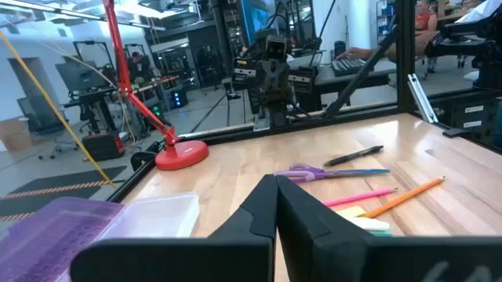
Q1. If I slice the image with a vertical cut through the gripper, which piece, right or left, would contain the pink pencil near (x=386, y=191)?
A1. right

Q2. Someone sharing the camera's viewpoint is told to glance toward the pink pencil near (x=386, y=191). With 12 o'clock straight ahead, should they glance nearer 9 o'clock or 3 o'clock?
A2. 3 o'clock

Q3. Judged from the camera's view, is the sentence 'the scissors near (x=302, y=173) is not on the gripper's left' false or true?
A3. true

